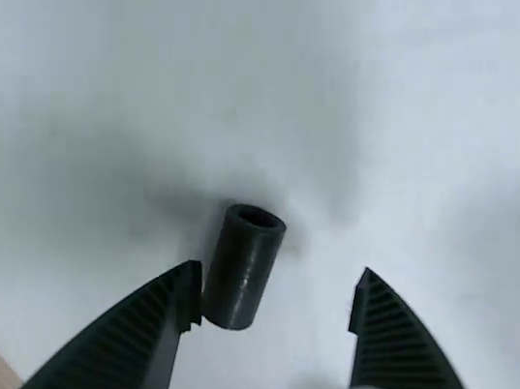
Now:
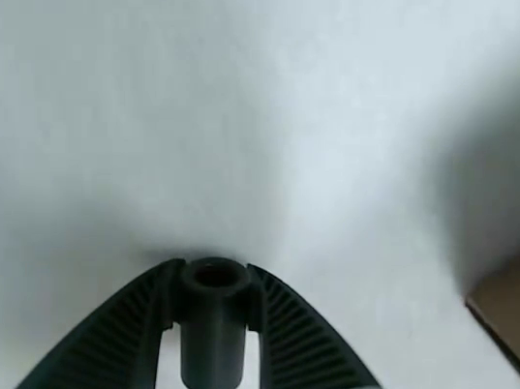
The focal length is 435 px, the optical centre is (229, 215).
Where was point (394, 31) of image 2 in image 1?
out of view
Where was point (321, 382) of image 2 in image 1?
on the gripper
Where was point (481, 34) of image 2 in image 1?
out of view
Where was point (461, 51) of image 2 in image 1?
out of view
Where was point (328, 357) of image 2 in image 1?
on the gripper
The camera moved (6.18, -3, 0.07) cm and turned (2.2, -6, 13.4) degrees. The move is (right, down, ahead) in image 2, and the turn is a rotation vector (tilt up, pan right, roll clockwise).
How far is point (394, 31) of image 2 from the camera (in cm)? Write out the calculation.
Match in image 1: out of view, so can't triangulate
Estimated depth ≈ 12.7 cm
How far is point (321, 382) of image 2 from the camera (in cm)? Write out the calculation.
Match in image 1: it moves with the camera, so can't triangulate
Estimated depth ≈ 8.5 cm
